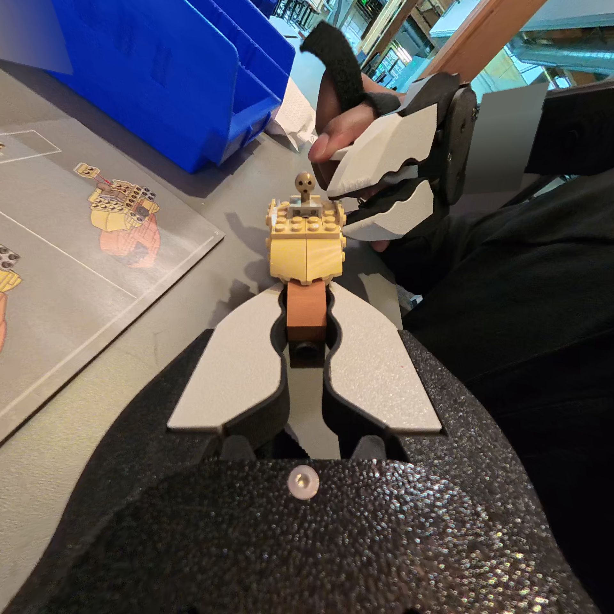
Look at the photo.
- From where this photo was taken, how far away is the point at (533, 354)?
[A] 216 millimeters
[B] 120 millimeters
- [A] 216 millimeters
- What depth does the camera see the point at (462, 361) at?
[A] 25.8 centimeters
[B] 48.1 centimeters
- [A] 25.8 centimeters
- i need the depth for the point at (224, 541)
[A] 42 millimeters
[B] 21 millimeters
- [A] 42 millimeters
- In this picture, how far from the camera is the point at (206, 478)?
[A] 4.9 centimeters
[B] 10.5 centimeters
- [A] 4.9 centimeters
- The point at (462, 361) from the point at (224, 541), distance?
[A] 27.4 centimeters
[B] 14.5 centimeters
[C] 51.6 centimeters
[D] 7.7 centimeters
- [A] 27.4 centimeters
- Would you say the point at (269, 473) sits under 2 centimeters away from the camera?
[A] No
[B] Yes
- [A] No
